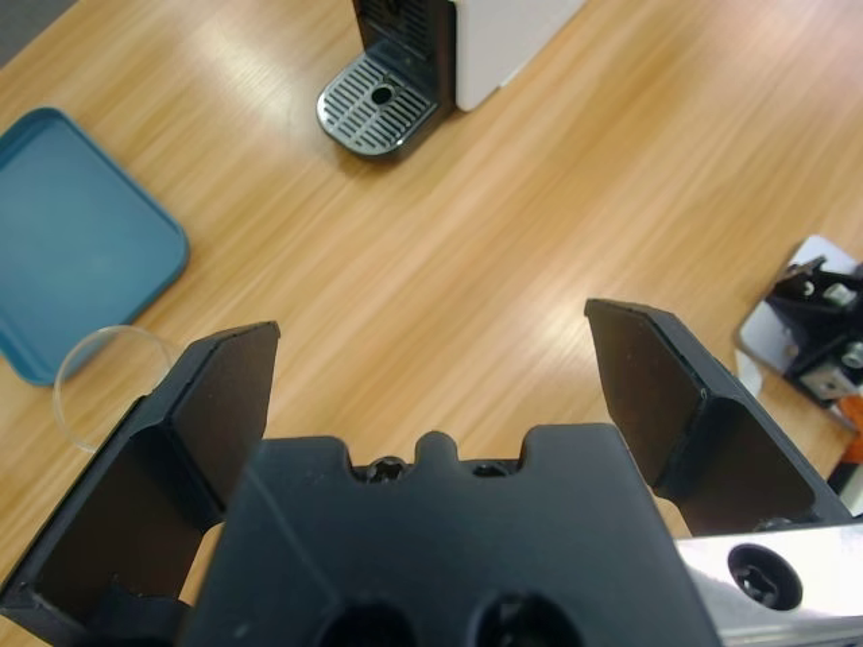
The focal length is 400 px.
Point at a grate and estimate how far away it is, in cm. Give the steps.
Location: (370, 108)
Endpoints: (346, 146), (395, 77)
Apparent span = √((395 - 346)² + (146 - 77)²) = 85 px
Actual span ≈ 7.1 cm
Distance from the camera = focal length · actual span / apparent span = 400 · 7.1 / 85 = 33.4 cm
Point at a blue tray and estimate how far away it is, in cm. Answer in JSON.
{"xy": [91, 250], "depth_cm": 32.9}
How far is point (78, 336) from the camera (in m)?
0.315
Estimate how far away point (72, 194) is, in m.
0.340
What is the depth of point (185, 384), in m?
0.082
